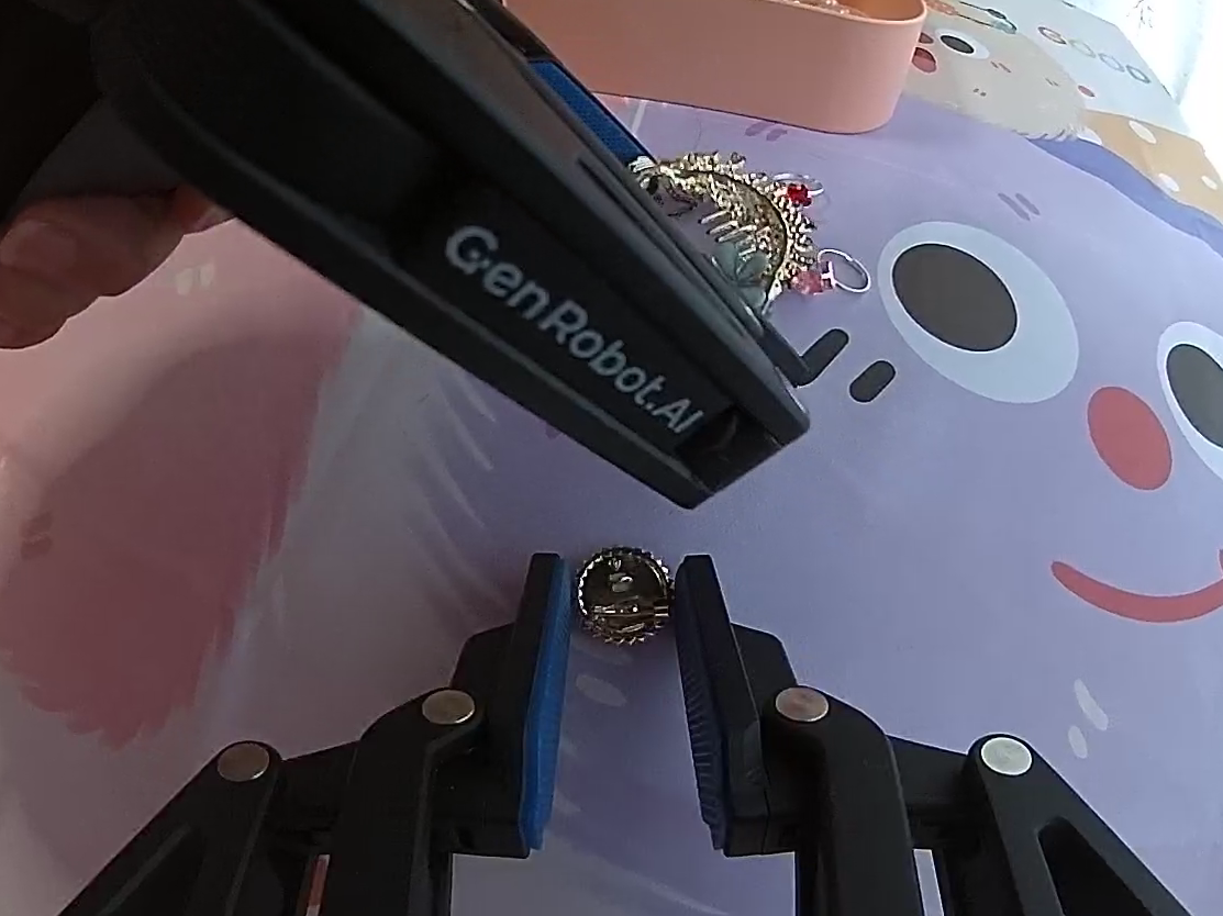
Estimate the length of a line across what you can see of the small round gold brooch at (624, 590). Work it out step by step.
Real size ≈ 1.9 cm
Edges: (624, 547), (624, 645)
Size in the image = 645 - 547 = 98 px
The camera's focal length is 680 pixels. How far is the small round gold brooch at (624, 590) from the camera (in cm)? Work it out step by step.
Distance from the camera = focal length * real size / size in the image = 680 * 1.9 / 98 = 13.2 cm
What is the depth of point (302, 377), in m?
0.159
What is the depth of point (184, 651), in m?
0.121
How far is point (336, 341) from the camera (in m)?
0.165
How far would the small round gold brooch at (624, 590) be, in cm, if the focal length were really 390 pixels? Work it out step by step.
Distance from the camera = focal length * real size / size in the image = 390 * 1.9 / 98 = 7.6 cm
